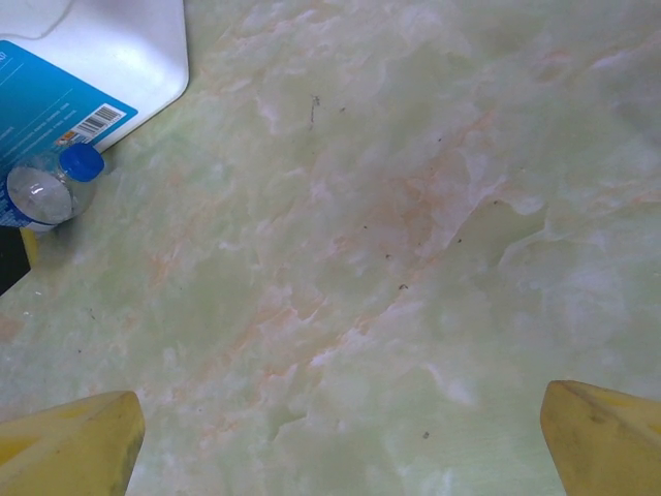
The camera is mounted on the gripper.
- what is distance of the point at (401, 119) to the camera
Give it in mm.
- roughly 235 millimetres
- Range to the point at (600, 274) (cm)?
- roughly 17.0 centimetres
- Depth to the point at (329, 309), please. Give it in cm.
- roughly 22.9 centimetres
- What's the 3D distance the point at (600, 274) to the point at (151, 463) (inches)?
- roughly 11.4 inches
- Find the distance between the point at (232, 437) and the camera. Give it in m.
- roughly 0.242 metres
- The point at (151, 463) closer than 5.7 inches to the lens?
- no
